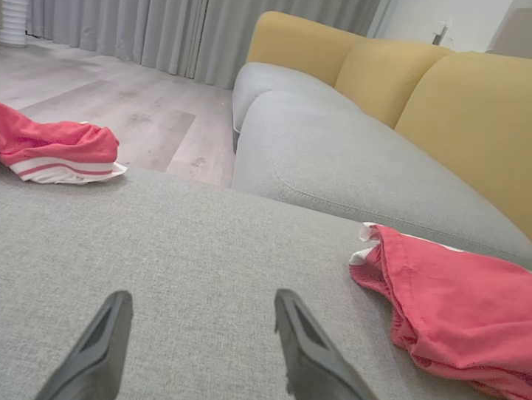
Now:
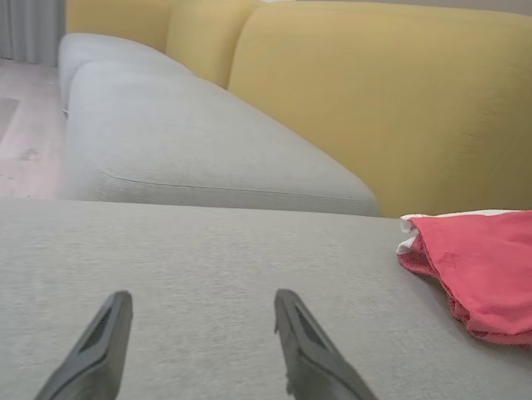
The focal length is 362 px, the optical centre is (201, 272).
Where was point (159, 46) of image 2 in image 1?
[330, 82]
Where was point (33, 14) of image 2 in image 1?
[220, 42]
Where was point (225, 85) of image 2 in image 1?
[393, 125]
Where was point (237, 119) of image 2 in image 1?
[406, 159]
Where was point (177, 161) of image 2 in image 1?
[349, 186]
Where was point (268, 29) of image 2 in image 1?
[453, 78]
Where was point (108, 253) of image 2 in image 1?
[311, 237]
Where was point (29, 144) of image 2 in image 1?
[199, 153]
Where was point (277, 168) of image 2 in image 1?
[441, 210]
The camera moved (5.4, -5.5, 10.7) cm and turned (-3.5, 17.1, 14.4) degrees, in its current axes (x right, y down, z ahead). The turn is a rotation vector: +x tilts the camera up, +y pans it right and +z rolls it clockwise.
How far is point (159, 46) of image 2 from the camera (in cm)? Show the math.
Same point in image 1: (330, 82)
Lens distortion: small
Corrected for the turn = (330, 82) rotated by (3.5, -17.1, -14.4) degrees = (168, 48)
Disparity in x = 168 - 159 = 9 px, too small to triangulate
Depth ≈ 240.6 cm
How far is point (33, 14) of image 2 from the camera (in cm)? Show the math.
Same point in image 1: (220, 42)
Lens distortion: too large to triangulate
Depth ≈ 280.4 cm
